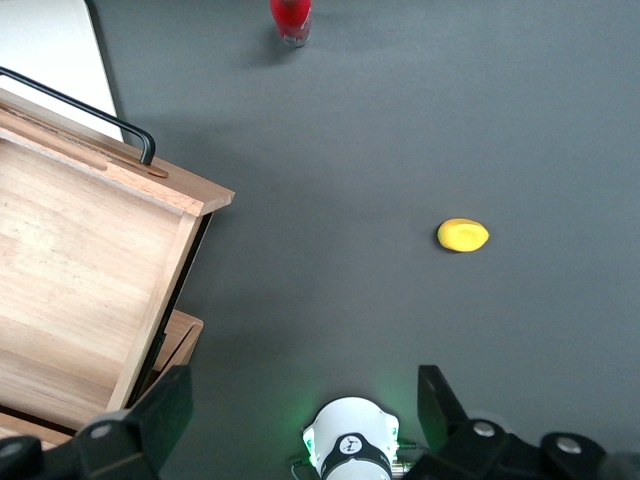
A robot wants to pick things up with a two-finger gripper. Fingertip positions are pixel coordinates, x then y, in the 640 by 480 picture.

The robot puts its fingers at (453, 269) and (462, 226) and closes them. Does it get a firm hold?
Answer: No

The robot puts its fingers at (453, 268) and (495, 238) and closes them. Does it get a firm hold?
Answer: No

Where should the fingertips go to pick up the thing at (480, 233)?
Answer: [[460, 255], [461, 209]]

